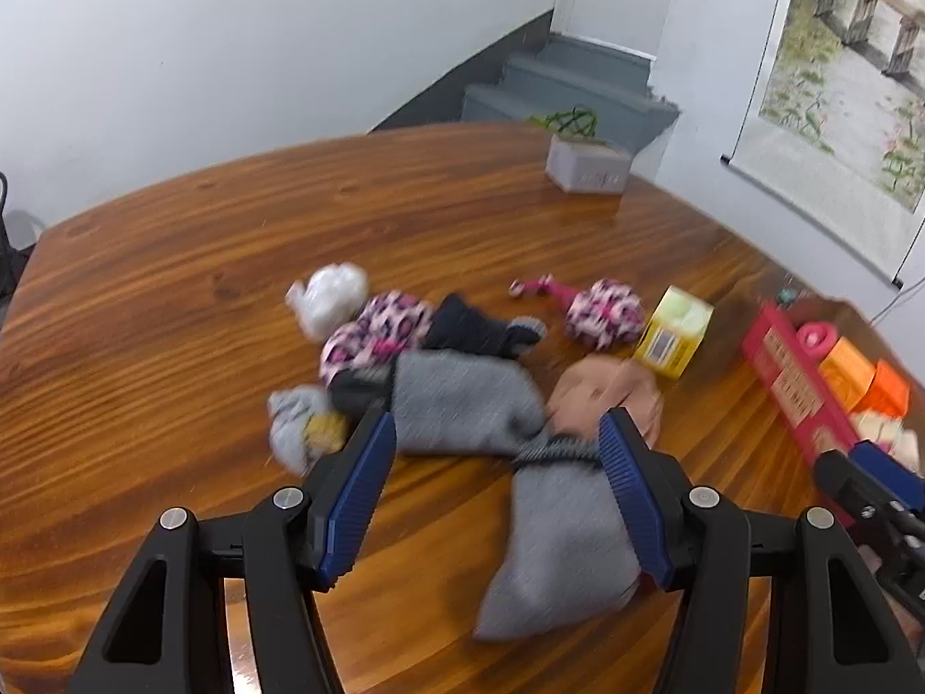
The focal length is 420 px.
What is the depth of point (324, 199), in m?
0.463
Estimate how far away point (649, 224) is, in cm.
53.5
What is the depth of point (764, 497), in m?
0.233
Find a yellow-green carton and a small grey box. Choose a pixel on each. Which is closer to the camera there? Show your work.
Yellow-green carton: at (674, 333), depth ≈ 29.9 cm
Small grey box: at (589, 167), depth ≈ 55.6 cm
Depths: 29.9 < 55.6
Closer to the camera: yellow-green carton
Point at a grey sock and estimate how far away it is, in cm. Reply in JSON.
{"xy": [562, 536], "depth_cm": 16.6}
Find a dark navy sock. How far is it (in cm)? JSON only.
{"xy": [481, 333], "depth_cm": 26.6}
